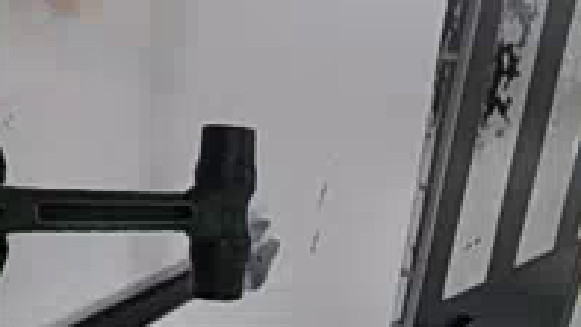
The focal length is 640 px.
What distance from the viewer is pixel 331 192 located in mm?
484

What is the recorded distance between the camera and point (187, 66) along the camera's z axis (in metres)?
0.350

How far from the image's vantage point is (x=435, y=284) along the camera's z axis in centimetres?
252.9

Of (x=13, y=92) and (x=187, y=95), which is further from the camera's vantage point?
(x=187, y=95)

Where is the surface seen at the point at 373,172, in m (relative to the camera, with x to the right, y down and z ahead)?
(0.064, 0.008, 0.521)

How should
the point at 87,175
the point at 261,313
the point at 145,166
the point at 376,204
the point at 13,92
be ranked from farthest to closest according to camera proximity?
the point at 376,204 → the point at 261,313 → the point at 145,166 → the point at 87,175 → the point at 13,92

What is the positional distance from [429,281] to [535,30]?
1078 millimetres

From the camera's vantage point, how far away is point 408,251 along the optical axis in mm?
2161

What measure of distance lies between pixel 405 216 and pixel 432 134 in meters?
1.626

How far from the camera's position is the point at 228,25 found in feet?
1.203

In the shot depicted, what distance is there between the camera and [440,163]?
1850 mm

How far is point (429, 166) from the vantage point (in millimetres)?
2177

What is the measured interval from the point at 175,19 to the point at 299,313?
251mm

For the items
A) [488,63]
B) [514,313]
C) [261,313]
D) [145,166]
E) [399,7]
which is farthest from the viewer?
[514,313]

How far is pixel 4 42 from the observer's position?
266mm

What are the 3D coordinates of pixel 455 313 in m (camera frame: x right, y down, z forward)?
(0.685, 0.637, 2.758)

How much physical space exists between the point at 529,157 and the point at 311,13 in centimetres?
275.9

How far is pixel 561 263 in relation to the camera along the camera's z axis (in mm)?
3792

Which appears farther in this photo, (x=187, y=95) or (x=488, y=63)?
(x=488, y=63)

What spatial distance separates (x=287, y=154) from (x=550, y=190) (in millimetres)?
3168

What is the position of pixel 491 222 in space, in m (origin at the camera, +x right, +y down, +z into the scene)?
(0.836, 0.255, 2.820)

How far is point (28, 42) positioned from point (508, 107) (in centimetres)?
258.7

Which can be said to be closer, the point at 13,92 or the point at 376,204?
the point at 13,92
